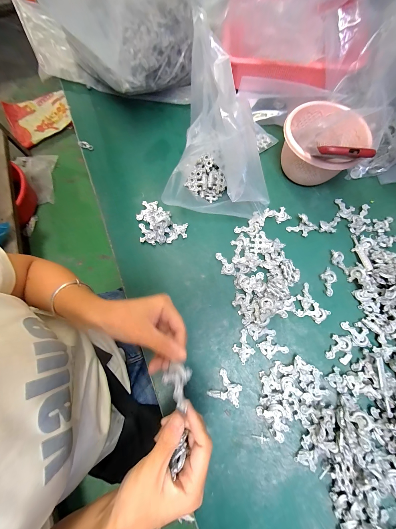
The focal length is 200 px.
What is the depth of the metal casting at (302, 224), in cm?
38.0
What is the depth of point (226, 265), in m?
0.35
